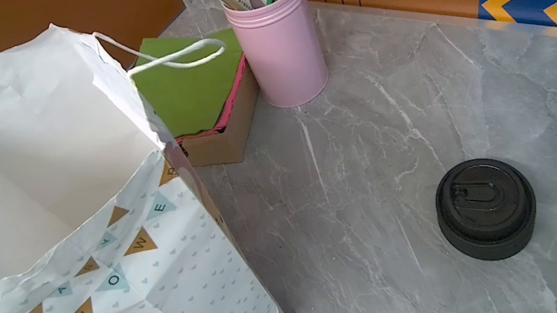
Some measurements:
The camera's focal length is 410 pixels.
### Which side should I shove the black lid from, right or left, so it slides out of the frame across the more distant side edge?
right

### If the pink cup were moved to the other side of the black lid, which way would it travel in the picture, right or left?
right

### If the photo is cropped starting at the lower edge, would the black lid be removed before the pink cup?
yes

